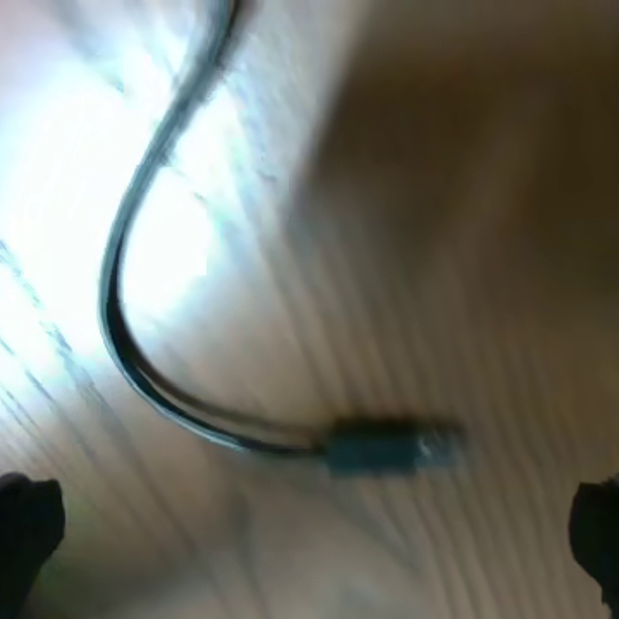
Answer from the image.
**Question:** how much further does the gripper need to advance to be level with the black plug at 375,446
(in inches)
**Answer:** That'd be 2.7 in.

**Question:** distance left right from fingers to the black plug at 375,446, in inches?
**Answer:** 0.7 in right to line up with the black plug at 375,446.

